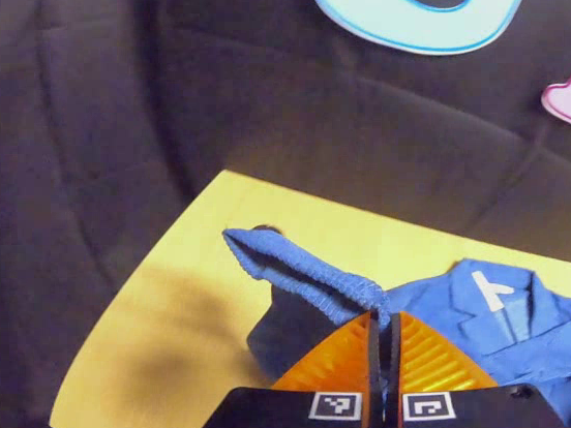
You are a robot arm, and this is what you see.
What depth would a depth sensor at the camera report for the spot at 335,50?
16 inches

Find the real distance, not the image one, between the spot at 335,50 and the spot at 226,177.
14 inches

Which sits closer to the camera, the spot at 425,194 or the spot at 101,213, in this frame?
the spot at 425,194

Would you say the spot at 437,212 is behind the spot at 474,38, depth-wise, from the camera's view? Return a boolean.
true

